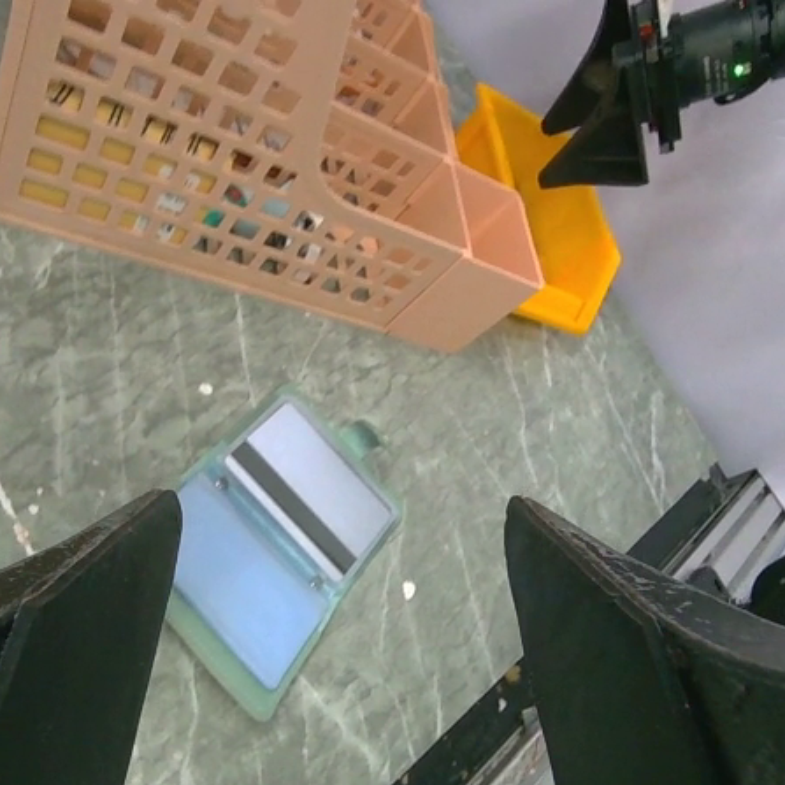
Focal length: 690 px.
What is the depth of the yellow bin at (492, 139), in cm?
55.5
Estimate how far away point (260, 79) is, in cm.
29.2
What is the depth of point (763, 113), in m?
0.596
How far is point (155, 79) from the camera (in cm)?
29.3
